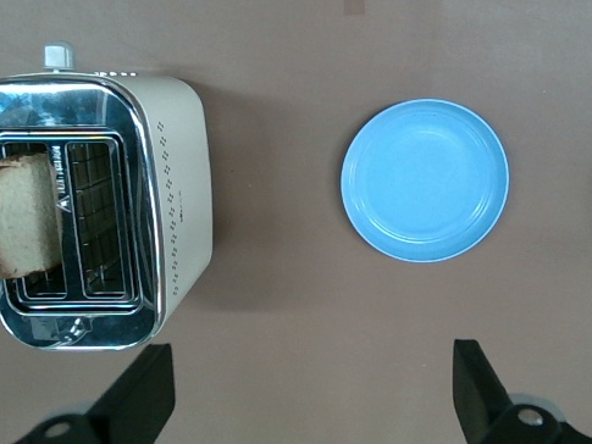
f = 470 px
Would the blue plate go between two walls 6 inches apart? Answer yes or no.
no
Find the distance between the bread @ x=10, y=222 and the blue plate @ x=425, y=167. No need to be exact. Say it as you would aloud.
sixteen inches
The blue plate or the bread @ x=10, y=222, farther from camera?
the blue plate
